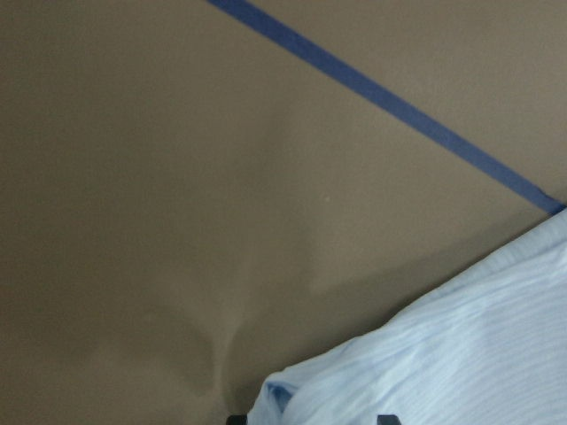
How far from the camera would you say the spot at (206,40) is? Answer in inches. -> 7.1 in
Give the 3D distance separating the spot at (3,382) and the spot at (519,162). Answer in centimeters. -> 27.0 cm
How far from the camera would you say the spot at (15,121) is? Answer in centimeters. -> 15.9 cm
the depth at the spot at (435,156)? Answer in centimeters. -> 21.5 cm
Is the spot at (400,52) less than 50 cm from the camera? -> yes
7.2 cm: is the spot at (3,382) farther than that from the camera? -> yes
